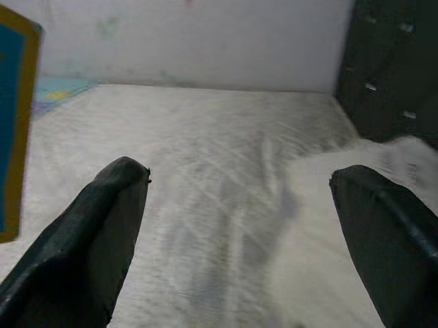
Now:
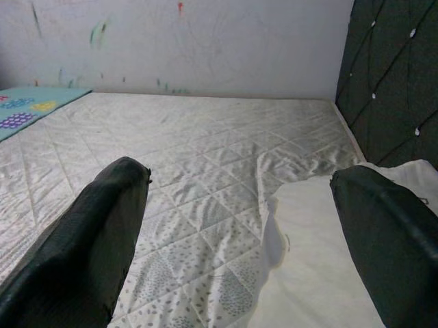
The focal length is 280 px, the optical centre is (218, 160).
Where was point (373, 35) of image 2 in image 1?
[372, 31]
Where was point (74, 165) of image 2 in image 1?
[92, 148]
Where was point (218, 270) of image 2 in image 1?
[236, 236]
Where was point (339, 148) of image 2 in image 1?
[340, 135]
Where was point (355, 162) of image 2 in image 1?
[355, 148]
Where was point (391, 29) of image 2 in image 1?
[389, 26]
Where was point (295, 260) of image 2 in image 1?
[309, 217]
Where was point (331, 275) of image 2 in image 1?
hidden
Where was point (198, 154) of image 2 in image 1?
[209, 139]
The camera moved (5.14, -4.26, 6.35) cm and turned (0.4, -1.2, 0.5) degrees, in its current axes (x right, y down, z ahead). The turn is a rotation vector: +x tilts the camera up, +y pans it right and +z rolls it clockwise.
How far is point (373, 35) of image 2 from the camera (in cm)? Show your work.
Match in image 1: (372, 31)
Lens distortion: small
With the camera's turn undone = (372, 31) rotated by (-0.4, 1.2, -0.5) degrees = (378, 30)
Parallax in x = 378 − 373 = 5 px, too small to triangulate
Estimated depth ≈ 82.6 cm
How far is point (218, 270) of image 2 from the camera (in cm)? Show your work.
Match in image 1: (236, 236)
Lens distortion: small
With the camera's turn undone = (236, 236) rotated by (-0.4, 1.2, -0.5) degrees = (243, 238)
Parallax in y = 238 − 270 = -32 px
Pixels from centre = 238 − 160 = 78 px
Depth = (focal length × move down − pixels from centre × move ahead) / parallax = (280 × (-4.26) − 78 × 6.35) / (-32) = (-1192.8 − 495.3) / (-32) = -1688.1 / (-32) = 52.8 cm
